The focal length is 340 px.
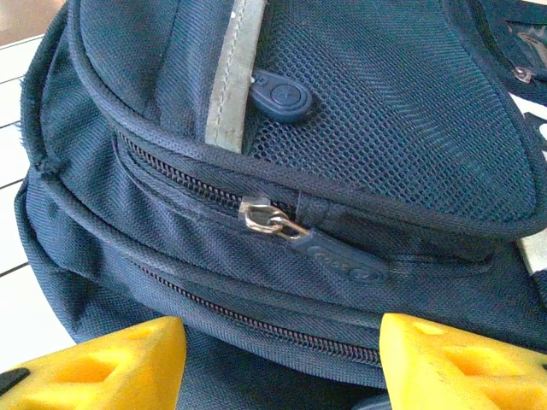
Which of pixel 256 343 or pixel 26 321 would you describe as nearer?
pixel 256 343

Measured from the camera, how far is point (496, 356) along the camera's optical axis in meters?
0.067

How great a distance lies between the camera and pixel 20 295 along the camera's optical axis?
23.9 cm

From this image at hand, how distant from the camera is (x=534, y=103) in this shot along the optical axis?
183mm

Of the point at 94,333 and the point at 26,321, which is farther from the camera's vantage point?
the point at 26,321

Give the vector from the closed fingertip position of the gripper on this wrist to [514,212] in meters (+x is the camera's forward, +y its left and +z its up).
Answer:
(0.010, -0.073, 0.033)

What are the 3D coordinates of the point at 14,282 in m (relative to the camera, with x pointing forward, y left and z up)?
(0.246, 0.190, -0.054)

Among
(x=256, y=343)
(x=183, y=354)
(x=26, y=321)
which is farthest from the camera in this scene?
(x=26, y=321)

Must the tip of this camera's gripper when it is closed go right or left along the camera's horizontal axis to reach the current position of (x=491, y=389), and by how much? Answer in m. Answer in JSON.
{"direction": "right", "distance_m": 0.035}

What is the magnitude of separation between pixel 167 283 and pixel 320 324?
0.169 feet

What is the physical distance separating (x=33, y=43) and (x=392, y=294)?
0.593m

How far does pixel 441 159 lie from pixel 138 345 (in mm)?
100

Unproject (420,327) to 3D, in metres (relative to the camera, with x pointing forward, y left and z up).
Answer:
(0.080, -0.035, -0.028)

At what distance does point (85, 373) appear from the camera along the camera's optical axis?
71 mm

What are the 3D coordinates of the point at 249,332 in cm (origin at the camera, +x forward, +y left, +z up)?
(11.3, 0.8, -4.2)

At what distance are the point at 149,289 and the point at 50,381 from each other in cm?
4.3

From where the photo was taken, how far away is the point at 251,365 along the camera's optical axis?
126 mm

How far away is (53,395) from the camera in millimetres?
58

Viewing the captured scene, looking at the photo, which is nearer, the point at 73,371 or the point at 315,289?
the point at 73,371

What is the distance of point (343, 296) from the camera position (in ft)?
0.363

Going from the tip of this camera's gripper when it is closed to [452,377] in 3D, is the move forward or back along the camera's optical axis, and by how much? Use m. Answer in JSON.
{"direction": "back", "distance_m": 0.034}

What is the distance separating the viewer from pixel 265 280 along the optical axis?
0.360 feet

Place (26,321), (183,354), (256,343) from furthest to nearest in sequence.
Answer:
(26,321), (256,343), (183,354)

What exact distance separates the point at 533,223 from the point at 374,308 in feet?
0.179

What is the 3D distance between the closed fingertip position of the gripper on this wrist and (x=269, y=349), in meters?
0.026

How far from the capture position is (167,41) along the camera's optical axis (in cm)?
10.3
